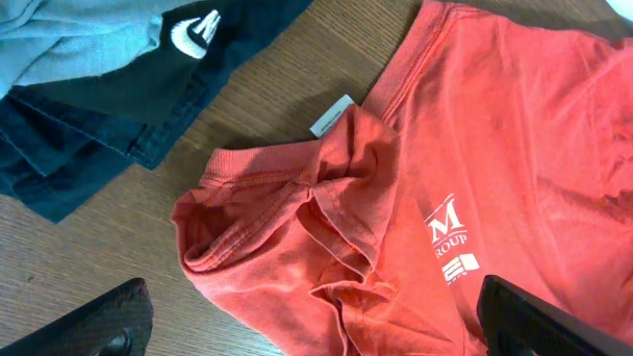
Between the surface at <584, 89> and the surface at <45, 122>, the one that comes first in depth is the surface at <45, 122>.
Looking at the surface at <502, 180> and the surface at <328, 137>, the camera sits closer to the surface at <328, 137>.
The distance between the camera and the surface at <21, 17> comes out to 108 millimeters.
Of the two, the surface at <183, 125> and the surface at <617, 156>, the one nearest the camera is the surface at <183, 125>.
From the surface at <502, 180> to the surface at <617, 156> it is 131 millimeters.
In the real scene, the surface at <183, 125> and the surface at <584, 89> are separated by 296 millimeters, point to point.
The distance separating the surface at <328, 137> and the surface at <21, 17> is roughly 140 millimeters.
